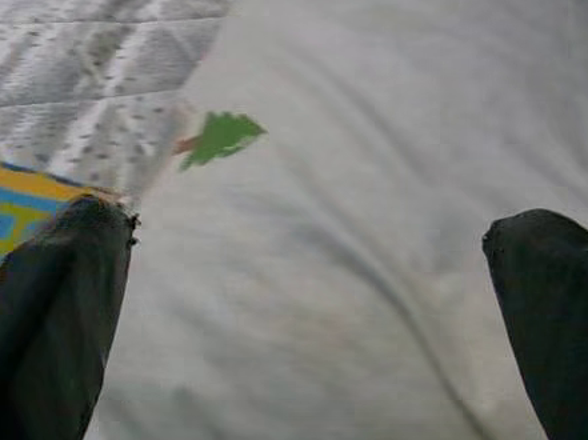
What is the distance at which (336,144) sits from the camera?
23.3cm

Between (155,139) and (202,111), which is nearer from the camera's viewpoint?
(202,111)

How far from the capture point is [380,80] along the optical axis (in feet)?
0.831

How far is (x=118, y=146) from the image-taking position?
1.310 feet

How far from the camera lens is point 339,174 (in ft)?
0.733

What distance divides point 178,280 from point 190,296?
0.010 meters

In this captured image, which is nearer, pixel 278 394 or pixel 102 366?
pixel 102 366

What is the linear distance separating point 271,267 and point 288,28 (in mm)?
155

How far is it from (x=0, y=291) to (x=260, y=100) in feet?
0.701

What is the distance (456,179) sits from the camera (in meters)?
0.217

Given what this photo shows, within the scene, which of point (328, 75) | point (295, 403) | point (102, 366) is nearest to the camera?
point (102, 366)

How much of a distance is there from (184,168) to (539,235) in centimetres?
19.9

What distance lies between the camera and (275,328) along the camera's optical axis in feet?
0.664

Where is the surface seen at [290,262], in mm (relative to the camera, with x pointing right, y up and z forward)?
(-2, -16, 210)

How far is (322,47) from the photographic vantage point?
279mm

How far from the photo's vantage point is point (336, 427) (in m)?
0.193

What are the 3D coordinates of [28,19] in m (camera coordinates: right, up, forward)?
(-0.230, 0.174, 0.453)

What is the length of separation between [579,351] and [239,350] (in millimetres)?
145

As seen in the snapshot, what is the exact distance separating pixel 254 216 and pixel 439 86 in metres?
0.106

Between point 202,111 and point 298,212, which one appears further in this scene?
point 202,111

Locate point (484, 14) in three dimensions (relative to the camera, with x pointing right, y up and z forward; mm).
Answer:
(103, 111, 292)

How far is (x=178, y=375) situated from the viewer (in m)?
0.211

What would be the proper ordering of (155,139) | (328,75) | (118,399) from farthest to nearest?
(155,139)
(328,75)
(118,399)
